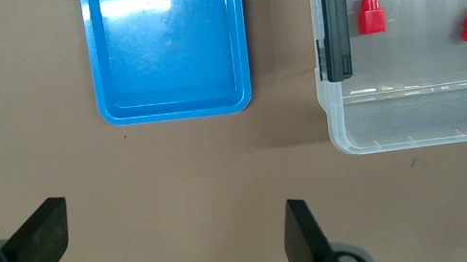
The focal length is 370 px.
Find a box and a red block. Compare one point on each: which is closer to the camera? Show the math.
Box: pixel (411, 130), depth ≈ 52.4 cm
Red block: pixel (369, 16), depth ≈ 58.7 cm
Depths: 52.4 < 58.7
Answer: box
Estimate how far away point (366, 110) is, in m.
0.64
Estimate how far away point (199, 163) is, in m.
0.68
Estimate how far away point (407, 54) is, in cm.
63.0
